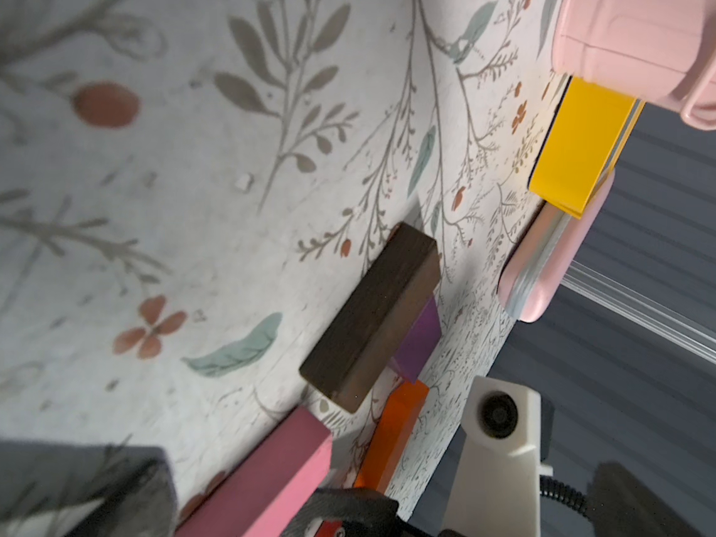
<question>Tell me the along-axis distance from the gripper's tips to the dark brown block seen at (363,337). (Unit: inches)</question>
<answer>around 1.7 in</answer>
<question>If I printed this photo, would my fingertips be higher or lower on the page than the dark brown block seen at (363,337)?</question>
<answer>lower</answer>
